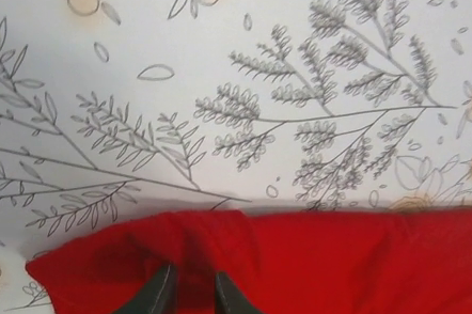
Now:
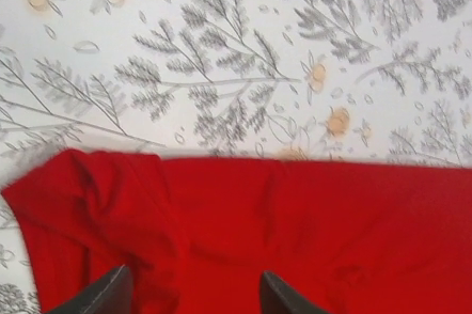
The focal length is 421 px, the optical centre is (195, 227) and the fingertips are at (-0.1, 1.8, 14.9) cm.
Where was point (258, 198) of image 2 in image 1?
[359, 260]
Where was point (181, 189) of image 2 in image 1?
[264, 249]
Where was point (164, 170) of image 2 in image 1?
[248, 226]
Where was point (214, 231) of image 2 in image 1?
[295, 298]
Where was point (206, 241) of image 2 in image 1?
[283, 309]
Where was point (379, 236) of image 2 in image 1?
out of view
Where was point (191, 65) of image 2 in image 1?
[308, 94]
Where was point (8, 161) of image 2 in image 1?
[35, 231]
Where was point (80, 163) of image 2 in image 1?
[134, 229]
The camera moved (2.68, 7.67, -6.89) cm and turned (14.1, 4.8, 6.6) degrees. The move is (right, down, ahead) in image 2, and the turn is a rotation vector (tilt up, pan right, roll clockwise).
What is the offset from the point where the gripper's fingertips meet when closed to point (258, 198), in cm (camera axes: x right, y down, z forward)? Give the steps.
In image 1: (359, 260)
Lens distortion: small
With the camera's turn undone = (359, 260) rotated by (-14.1, -4.8, -6.6) degrees = (335, 348)
Shift in y = 348 - 198 = 150 px
Pixels from centre = 348 - 227 = 121 px
Depth = (focal length · move down - pixels from centre · move ahead) / shift = (421 · 7.67 - 121 · (-6.89)) / 150 = (3229.07 - (-833.69)) / 150 = 4062.76 / 150 = 27.1 cm
Right of the camera = (x - centre x) · depth / focal length = (258 - 195) · 27.1 / 421 = 4.1 cm
Down from the camera = (y - centre y) · depth / focal length = (198 - 227) · 27.1 / 421 = -1.9 cm
From the fingertips = (right, down, depth) - fingertips = (4.1, -1.9, 27.1) - (-0.1, 1.8, 14.9) = (4.2, -3.7, 12.2) cm
Is that point where the fingertips would close? no
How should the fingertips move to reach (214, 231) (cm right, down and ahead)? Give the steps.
In image 1: (295, 298)
Lens distortion: small
With the camera's turn undone = (295, 298) rotated by (-14.1, -4.8, -6.6) degrees = (278, 398)
Shift in y = 398 - 231 = 167 px
Pixels from centre = 398 - 227 = 171 px
Depth = (focal length · move down - pixels from centre · move ahead) / shift = (421 · 7.67 - 171 · (-6.89)) / 167 = (3229.07 - (-1178.19)) / 167 = 4407.26 / 167 = 26.4 cm
Right of the camera = (x - centre x) · depth / focal length = (214 - 195) · 26.4 / 421 = 1.2 cm
Down from the camera = (y - centre y) · depth / focal length = (231 - 227) · 26.4 / 421 = 0.3 cm
From the fingertips = (right, down, depth) - fingertips = (1.2, 0.3, 26.4) - (-0.1, 1.8, 14.9) = (1.3, -1.5, 11.5) cm
Is that point where the fingertips would close? no
